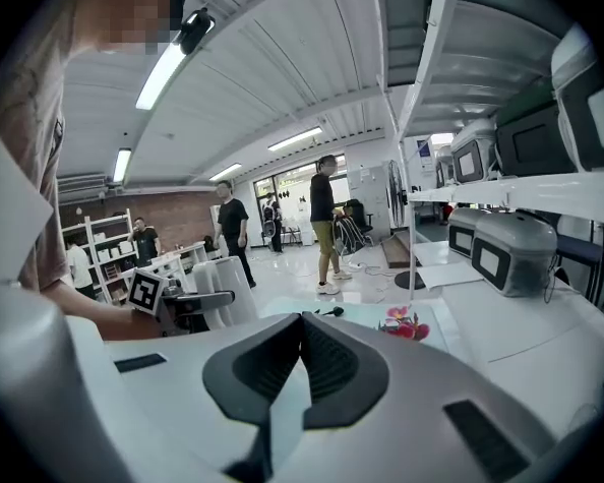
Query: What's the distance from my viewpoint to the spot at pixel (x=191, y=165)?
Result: 3.34 m
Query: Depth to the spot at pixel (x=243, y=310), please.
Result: 0.37 m
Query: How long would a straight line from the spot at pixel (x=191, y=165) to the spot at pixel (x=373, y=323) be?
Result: 4.87 m
